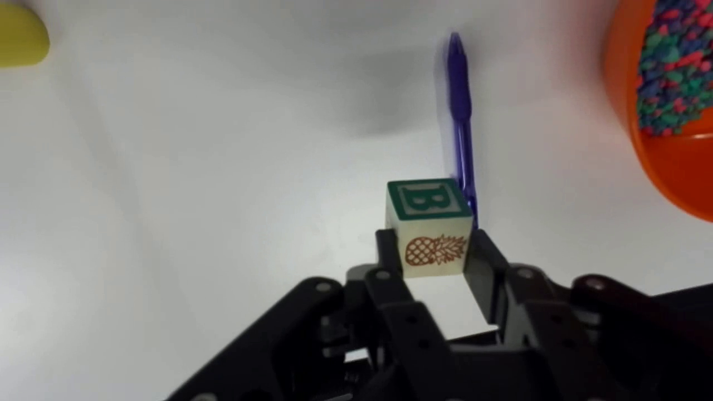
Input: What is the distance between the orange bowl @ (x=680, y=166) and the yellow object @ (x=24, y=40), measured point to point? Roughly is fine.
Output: The estimated distance from the yellow object @ (x=24, y=40) to the orange bowl @ (x=680, y=166) is 14 inches.
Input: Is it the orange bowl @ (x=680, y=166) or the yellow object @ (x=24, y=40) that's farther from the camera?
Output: Ranking the orange bowl @ (x=680, y=166) and the yellow object @ (x=24, y=40) by depth, the farther comes out as the orange bowl.
